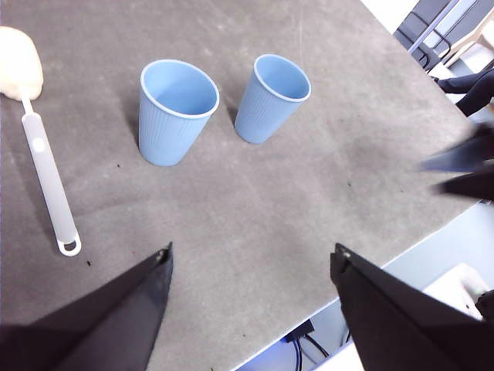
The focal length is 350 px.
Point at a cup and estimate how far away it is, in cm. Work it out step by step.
Position in the image: (179, 96)
Endpoints: (176, 162), (180, 61)
Apparent size = √((180 - 176)² + (162 - 61)²) = 101 px
Real size ≈ 11.7 cm
Depth = focal length · real size / apparent size = 350 · 11.7 / 101 = 40.5 cm
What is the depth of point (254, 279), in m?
0.403
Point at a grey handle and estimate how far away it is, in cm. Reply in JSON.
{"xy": [62, 220], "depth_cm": 33.8}
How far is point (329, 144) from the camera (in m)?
0.596
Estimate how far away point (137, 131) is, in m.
0.448
